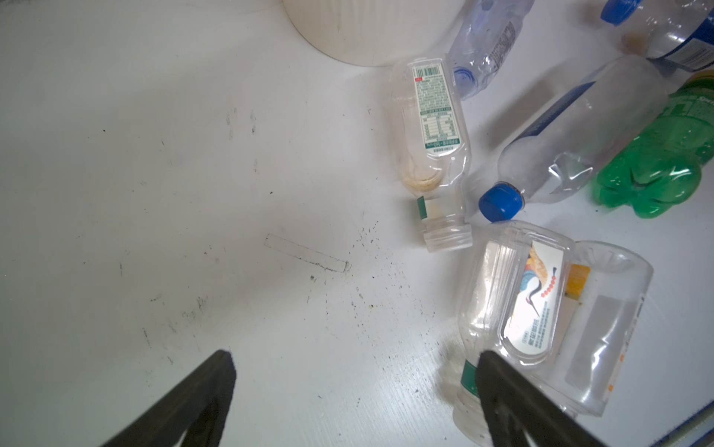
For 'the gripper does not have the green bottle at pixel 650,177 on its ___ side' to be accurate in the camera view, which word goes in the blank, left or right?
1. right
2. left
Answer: 2
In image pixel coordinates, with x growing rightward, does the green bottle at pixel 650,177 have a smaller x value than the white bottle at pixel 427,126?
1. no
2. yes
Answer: 1
